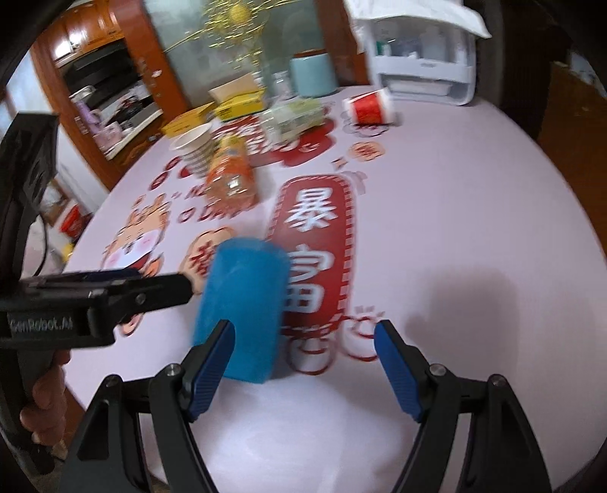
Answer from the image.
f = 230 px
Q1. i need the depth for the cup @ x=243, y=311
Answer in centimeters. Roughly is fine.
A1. 15 centimeters.

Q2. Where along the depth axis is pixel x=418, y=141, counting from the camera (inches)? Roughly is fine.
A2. 12 inches.

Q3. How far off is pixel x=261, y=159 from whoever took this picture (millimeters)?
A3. 355 millimeters.

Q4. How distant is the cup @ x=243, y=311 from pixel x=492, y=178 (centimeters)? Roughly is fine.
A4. 36 centimeters.

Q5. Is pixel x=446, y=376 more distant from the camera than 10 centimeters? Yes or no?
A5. No.

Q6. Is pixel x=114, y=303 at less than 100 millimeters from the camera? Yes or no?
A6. Yes.

